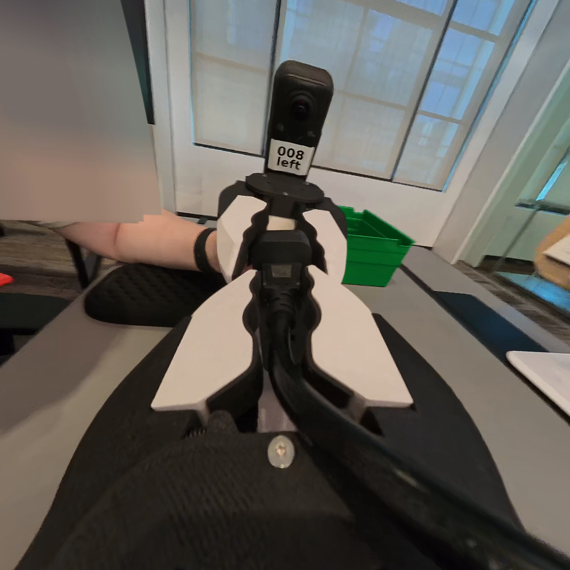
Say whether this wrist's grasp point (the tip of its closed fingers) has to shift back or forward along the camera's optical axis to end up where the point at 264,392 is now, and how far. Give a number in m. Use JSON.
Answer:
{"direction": "forward", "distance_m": 0.092}

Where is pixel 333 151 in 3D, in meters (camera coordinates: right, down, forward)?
(0.539, -1.472, 2.639)

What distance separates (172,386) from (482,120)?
12.398ft

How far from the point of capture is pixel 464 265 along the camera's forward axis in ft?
9.963

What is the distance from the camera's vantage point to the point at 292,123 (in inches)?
7.68

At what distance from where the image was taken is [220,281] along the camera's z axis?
1.180 ft

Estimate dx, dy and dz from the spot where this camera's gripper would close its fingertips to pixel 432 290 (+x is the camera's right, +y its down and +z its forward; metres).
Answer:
(0.308, 0.018, 0.354)

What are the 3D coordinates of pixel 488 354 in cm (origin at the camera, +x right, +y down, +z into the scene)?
(29.6, 10.1, 34.8)

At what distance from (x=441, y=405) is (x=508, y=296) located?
10.600 feet

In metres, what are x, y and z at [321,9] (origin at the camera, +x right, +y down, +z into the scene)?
(0.314, -2.372, 2.062)

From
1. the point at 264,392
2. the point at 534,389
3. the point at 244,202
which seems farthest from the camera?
the point at 534,389

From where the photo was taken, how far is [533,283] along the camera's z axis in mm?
2782

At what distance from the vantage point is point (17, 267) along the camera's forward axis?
4.881 ft

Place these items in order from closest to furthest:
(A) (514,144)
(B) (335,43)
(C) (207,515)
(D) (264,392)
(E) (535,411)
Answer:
(C) (207,515) < (D) (264,392) < (E) (535,411) < (B) (335,43) < (A) (514,144)

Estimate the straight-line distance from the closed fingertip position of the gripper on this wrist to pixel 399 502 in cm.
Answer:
11.4

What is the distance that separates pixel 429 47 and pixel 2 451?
3545 mm

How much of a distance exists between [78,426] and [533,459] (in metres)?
0.399

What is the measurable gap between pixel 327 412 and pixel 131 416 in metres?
0.050

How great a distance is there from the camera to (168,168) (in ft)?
7.759

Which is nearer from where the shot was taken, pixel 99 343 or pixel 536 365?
pixel 99 343

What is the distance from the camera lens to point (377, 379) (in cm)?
6.9

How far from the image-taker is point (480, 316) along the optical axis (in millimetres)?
442

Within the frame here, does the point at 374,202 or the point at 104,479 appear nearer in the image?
the point at 104,479

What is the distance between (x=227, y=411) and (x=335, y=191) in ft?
9.917

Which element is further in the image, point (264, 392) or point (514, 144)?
point (514, 144)

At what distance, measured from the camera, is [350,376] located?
0.070 meters

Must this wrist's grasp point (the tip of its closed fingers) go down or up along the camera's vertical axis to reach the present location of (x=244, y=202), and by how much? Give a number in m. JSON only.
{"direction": "up", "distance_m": 0.058}
